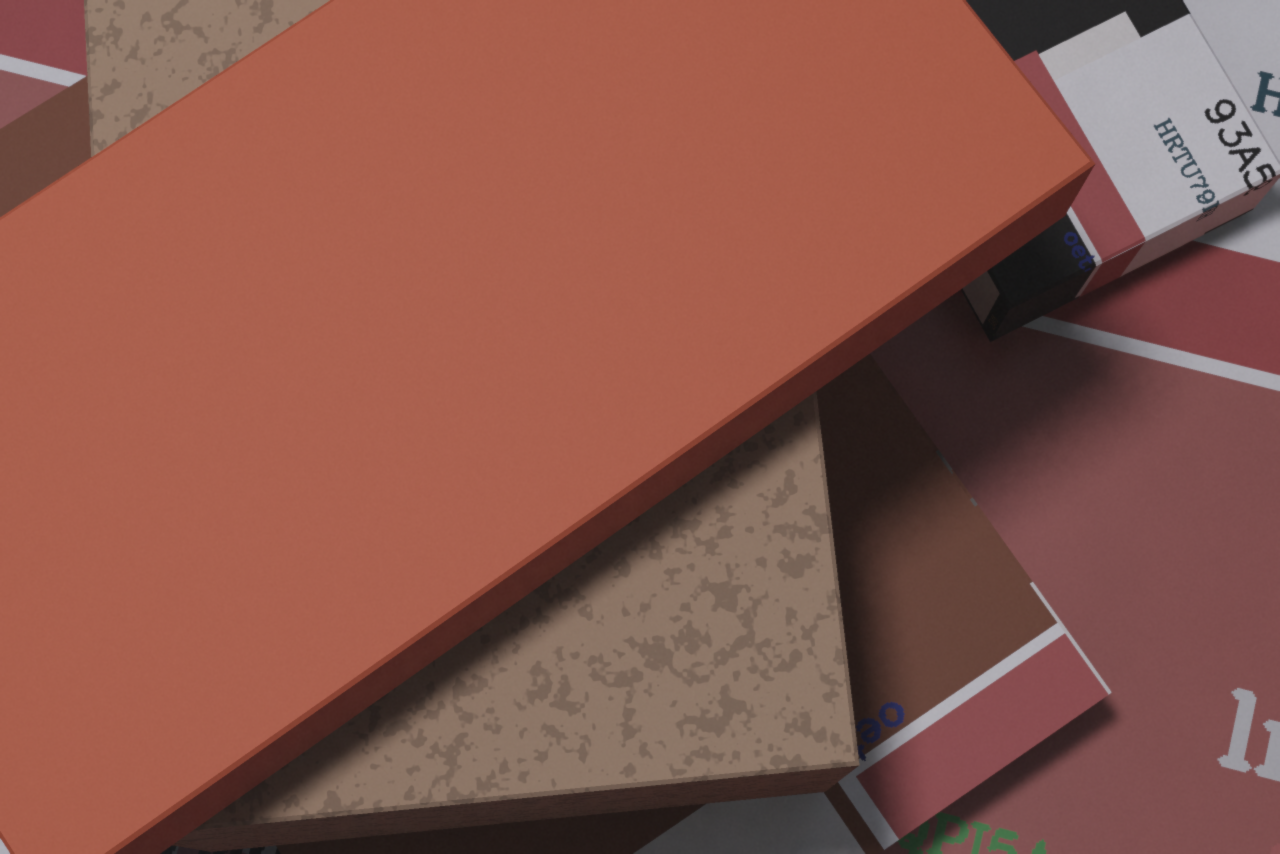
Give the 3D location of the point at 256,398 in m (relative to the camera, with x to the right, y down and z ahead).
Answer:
(-0.065, -0.005, 0.389)

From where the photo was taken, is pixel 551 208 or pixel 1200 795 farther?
pixel 1200 795

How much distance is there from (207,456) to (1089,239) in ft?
0.71

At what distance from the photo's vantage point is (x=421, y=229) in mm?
395

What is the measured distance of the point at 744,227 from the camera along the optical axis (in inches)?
15.54

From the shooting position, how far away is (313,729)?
39.2 centimetres

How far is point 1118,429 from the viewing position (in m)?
0.53

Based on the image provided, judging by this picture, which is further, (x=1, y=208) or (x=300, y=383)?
(x=1, y=208)

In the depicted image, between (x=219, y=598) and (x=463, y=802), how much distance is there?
2.34 inches

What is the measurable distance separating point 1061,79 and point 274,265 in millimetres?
206

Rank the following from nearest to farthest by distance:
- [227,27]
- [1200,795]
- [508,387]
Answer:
[508,387], [227,27], [1200,795]

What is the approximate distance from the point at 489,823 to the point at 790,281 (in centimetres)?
15.2

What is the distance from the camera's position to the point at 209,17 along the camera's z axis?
43.7cm

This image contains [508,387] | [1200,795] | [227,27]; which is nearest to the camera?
[508,387]

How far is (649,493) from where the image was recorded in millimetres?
401

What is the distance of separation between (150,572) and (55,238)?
6.1cm

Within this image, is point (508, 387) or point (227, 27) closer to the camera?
point (508, 387)

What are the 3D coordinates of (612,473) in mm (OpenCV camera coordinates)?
(-5, 8, 386)

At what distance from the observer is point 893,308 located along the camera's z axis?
0.40 metres

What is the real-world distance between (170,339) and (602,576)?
0.287 feet

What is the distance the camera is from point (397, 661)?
386 mm

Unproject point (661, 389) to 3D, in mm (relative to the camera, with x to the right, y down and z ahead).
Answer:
(4, -6, 389)

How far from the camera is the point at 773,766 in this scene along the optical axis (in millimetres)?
406
